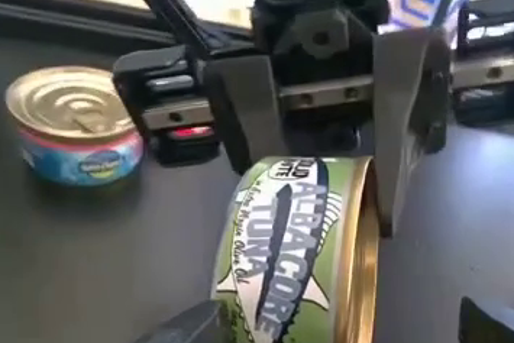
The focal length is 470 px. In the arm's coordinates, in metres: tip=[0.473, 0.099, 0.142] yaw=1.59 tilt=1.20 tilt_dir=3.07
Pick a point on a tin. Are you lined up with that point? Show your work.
Tin: pixel (298, 300)
Where the gripper would land if lowered vertically: (352, 315)
Error right in the picture ~ -0.013 m
Error up in the picture ~ -0.002 m
Picture right, in the arm's axes = (cos(yaw), sin(yaw)) = (cos(1.59), sin(1.59)) = (-0.019, 1.000)
Picture up, in the arm's axes = (-sin(yaw), cos(yaw)) = (-1.000, -0.019)
Move = error right * picture right + error up * picture up = -0.013 * (-0.019, 1.000) + (-0.002) * (-1.000, -0.019) = (0.002, -0.013) m
Target = tip + move = (0.473, 0.099) + (0.002, -0.013) = (0.475, 0.086) m
Length of the move = sqrt(0.002**2 + (-0.013)**2) = 0.013 m
Lined up (within 0.02 m)? 0.013 < 0.02, so yes
